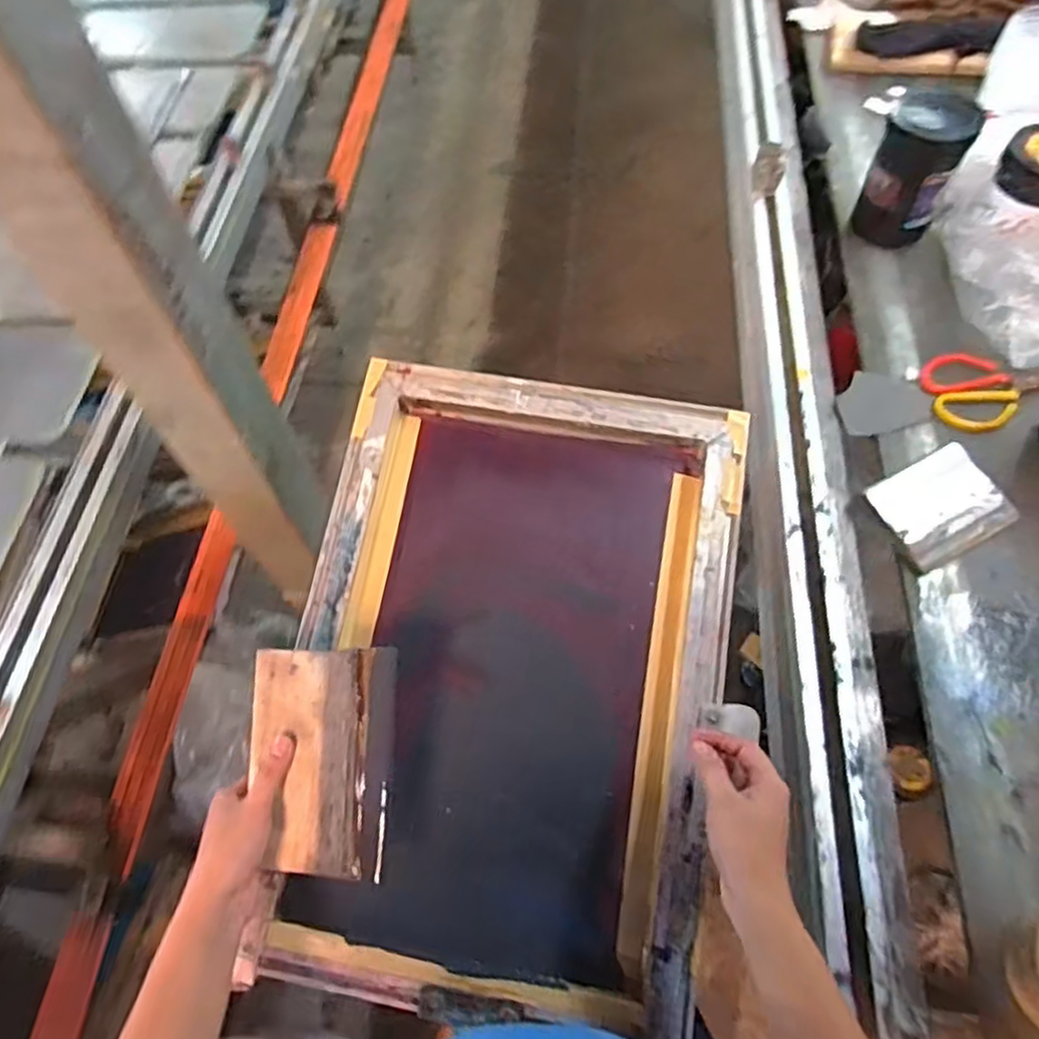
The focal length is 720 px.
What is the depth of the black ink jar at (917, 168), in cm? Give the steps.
Endpoints: (950, 91), (867, 244)
Physical span ≈ 23.0 cm
Span in pixels = √((950 - 867)² + (244 - 91)²) = 174 px
Distance from the camera = focal length × physical span / span in pixels = 720 × 23.0 / 174 = 95.2 cm
